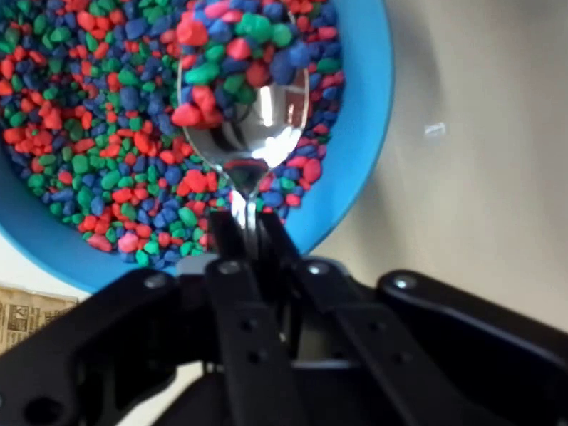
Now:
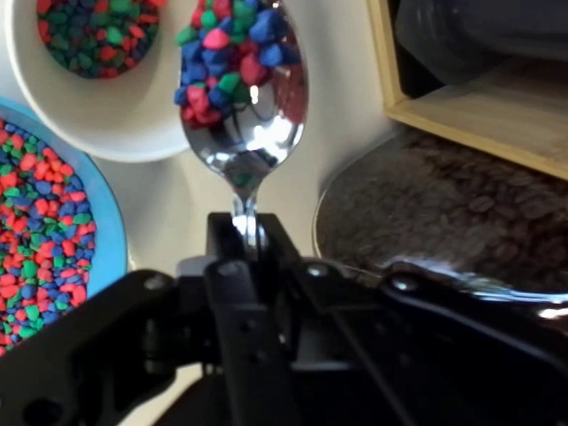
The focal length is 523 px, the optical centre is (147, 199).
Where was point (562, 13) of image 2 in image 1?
out of view
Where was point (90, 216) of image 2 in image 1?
[339, 62]
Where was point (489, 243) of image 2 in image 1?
out of view
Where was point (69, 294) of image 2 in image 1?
[300, 169]
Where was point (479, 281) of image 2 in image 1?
out of view
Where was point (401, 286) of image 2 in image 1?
on the gripper
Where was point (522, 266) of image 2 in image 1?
out of view
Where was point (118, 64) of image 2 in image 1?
out of view
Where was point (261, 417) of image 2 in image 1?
on the gripper
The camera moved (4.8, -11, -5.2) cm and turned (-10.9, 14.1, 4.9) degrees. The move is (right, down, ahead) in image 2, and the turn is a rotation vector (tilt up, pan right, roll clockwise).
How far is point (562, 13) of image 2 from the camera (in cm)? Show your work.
Same point in image 1: out of view, so can't triangulate
Depth by eye ~ 21.9 cm
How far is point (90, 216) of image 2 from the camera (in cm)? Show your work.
Same point in image 1: (339, 62)
Lens distortion: small
With the camera's turn undone = (339, 62) rotated by (10.9, -14.1, -4.9) degrees = (194, -51)
Disparity in y = -51 - 216 = -267 px
Pixels from centre = -51 - 199 = -250 px
Depth = (focal length * move down - pixels from centre * move ahead) / disparity = (523 * (-11) - (-250) * (-5.2)) / (-267) = (-5753 - 1300) / (-267) = -7053 / (-267) = 26.4 cm
